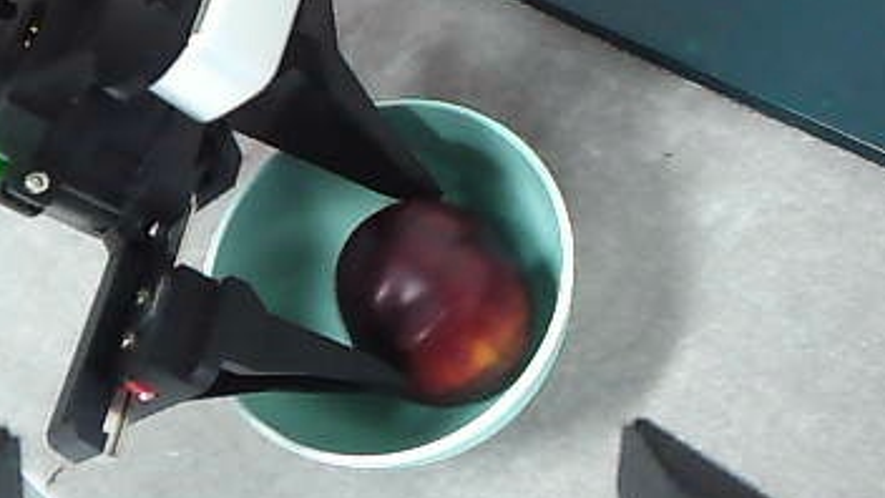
**Do we move right or left to line up with the plum located at (x=436, y=298)?**
Right

**How far to the side of the end effector does the bowl located at (x=302, y=220) lie in m?**
0.006 m left

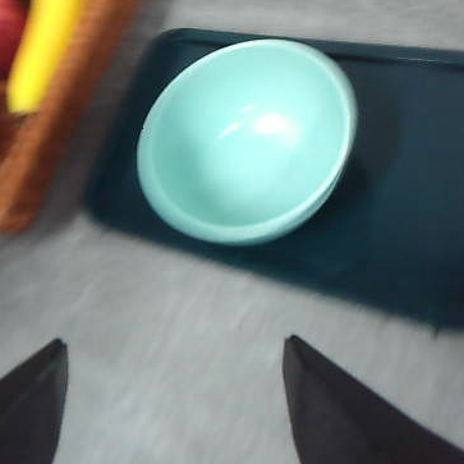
**Do we move right or left to line up with the brown wicker basket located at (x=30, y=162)?**
Left

**How far to the side of the end effector does the dark tray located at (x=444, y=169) lie in m?**
0.152 m right

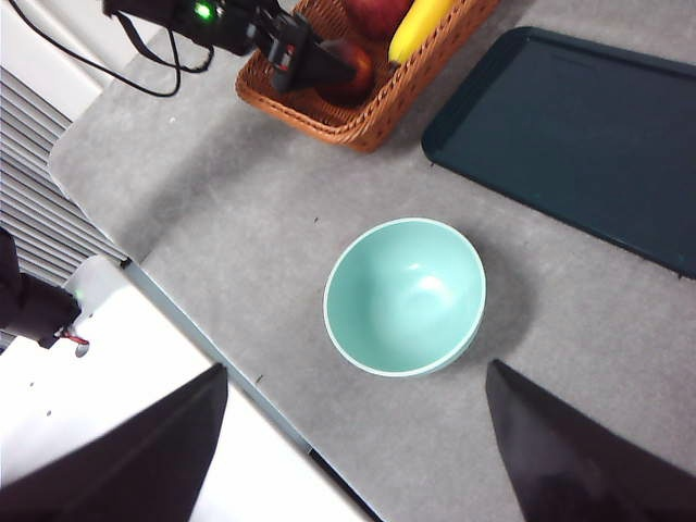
**Do we move right or left to line up with the bowl located at (x=405, y=297)?**
Right

